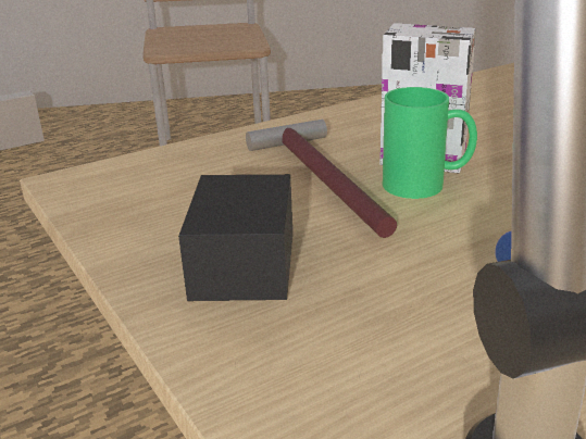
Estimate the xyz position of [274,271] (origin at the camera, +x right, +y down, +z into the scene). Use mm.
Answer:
(-16, 47, 653)

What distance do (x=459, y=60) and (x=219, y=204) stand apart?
13.63 inches

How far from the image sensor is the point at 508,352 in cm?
38.4

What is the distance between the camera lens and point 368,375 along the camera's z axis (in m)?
0.572

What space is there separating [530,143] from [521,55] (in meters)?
0.044

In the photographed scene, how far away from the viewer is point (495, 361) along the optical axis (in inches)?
15.80

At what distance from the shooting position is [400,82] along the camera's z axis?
0.865m

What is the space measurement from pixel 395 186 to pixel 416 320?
9.70 inches

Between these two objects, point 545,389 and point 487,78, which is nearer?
point 545,389

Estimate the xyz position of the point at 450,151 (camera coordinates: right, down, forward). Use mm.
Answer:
(197, -85, 885)

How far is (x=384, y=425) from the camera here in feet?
1.716

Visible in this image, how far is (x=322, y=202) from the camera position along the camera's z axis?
839 millimetres

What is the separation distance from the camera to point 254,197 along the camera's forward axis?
69.9cm

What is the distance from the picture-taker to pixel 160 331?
0.635 meters

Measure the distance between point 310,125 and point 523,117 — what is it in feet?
2.134
